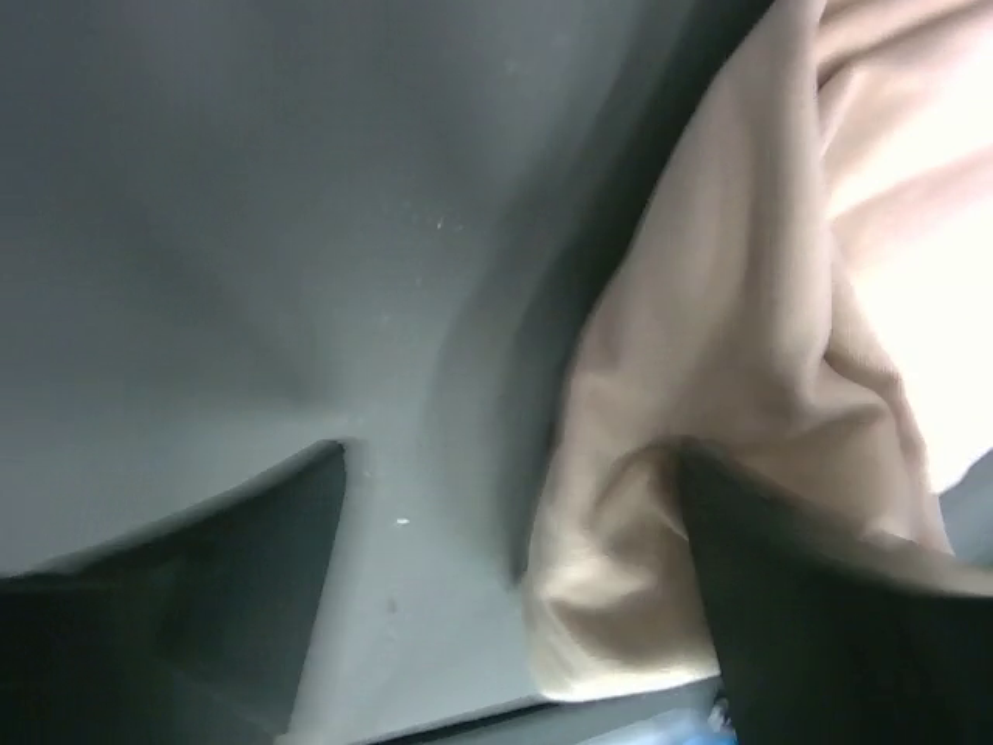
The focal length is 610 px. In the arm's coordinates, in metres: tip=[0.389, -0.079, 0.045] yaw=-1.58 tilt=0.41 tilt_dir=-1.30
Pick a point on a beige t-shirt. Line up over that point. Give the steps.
Beige t-shirt: at (745, 357)
Spot straight below the gripper: (466, 372)
Gap right in the picture ≈ 0.044 m
Gap up in the picture ≈ 0.032 m
Picture right, in the arm's axes = (cos(yaw), sin(yaw)) = (cos(-1.58), sin(-1.58)) = (-0.009, -1.000)
Picture up, in the arm's axes = (-sin(yaw), cos(yaw)) = (1.000, -0.009)
Move = gap right · picture right + gap up · picture up = 0.044 · (-0.009, -1.000) + 0.032 · (1.000, -0.009) = (0.032, -0.044) m
Goal = tip + move = (0.389, -0.079) + (0.032, -0.044) = (0.421, -0.123) m
Distance to move = √(0.032² + (-0.044)²) = 0.054 m
Lined up already (within 0.02 m)? 0.054 ≥ 0.02, so no
